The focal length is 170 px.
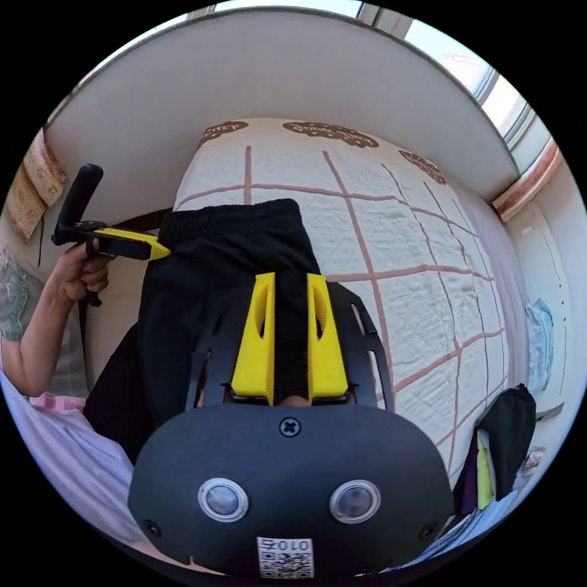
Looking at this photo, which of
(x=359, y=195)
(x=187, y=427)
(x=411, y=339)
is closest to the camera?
(x=187, y=427)

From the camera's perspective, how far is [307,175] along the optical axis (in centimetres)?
32.4

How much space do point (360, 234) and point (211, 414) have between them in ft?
1.117

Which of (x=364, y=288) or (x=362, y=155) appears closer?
(x=364, y=288)

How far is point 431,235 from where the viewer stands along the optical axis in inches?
13.61

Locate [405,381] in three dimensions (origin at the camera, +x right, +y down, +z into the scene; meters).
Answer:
(0.191, 0.142, 0.236)

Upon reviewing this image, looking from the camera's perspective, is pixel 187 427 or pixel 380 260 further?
pixel 380 260

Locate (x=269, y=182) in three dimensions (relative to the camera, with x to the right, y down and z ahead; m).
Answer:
(-0.051, -0.238, 0.300)

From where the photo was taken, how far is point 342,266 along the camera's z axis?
0.273 metres

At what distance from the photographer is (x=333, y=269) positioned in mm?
269

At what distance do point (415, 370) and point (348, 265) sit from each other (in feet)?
0.739

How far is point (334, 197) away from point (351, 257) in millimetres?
145

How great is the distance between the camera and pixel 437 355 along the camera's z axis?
0.258 m

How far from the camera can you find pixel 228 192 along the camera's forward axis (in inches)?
11.09

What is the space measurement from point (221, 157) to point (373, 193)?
391mm

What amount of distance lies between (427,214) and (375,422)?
22.10 inches

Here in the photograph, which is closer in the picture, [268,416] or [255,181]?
[268,416]

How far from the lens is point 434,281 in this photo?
0.995 feet

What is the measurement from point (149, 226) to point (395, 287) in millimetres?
1483

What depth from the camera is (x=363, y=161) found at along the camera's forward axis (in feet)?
1.267

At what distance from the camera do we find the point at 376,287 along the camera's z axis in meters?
0.275

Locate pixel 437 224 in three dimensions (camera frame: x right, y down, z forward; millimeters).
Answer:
(424, -222, 369)

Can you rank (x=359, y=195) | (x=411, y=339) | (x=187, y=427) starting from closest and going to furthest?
(x=187, y=427), (x=411, y=339), (x=359, y=195)
